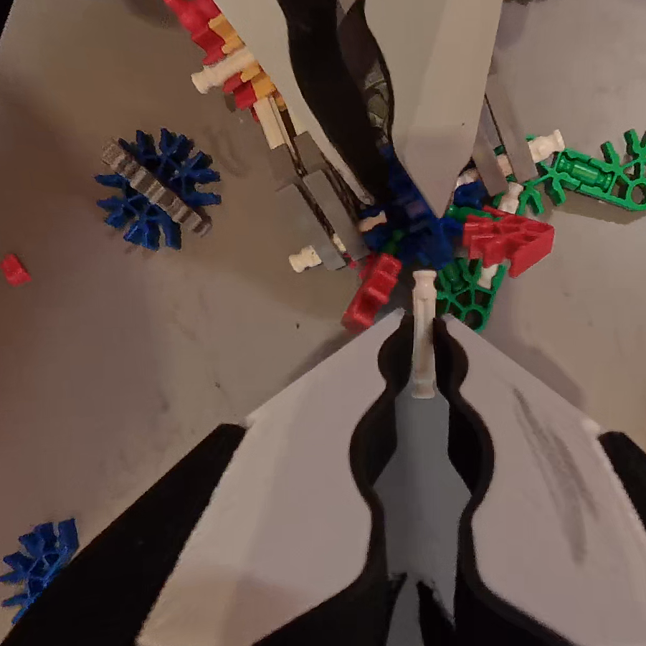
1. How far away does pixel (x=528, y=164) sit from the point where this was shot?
17.9 centimeters
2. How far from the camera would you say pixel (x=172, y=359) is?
20.4 centimeters
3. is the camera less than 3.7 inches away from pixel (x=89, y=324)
no
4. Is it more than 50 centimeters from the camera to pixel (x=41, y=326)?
no
